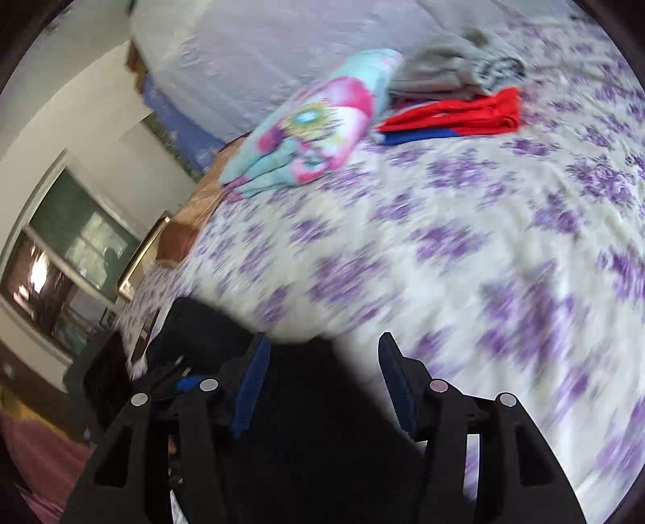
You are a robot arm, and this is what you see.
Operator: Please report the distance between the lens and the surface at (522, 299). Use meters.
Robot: Approx. 0.131 meters.
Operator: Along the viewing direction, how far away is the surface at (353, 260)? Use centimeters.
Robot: Approx. 26.3 centimeters.
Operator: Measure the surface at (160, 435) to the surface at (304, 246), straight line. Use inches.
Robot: Approx. 11.0 inches.
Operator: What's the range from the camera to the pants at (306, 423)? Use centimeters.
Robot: Approx. 16.8 centimeters.
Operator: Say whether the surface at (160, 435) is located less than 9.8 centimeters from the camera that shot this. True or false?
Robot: True.
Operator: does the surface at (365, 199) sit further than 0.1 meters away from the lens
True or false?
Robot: True.
